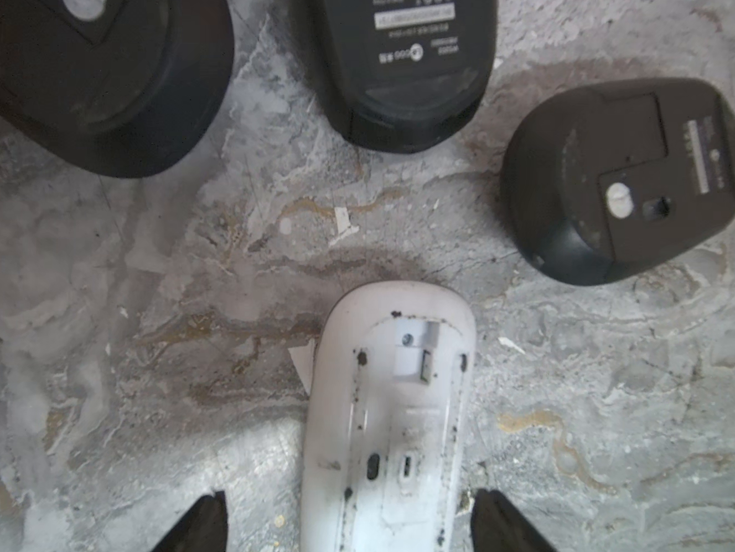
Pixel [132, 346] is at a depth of 11.7 cm.
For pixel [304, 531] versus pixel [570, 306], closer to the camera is pixel [304, 531].
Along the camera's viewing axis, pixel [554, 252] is 11.8 cm out.
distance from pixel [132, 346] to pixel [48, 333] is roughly 2.4 cm
